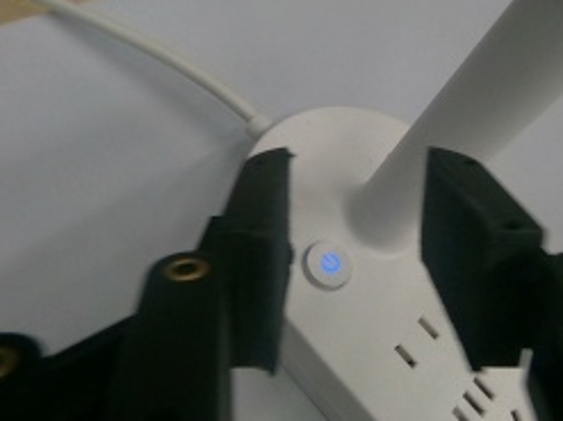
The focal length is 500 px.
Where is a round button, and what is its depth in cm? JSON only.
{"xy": [327, 265], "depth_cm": 15.8}
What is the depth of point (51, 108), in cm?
19.4
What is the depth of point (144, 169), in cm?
19.2
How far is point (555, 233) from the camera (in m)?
0.243
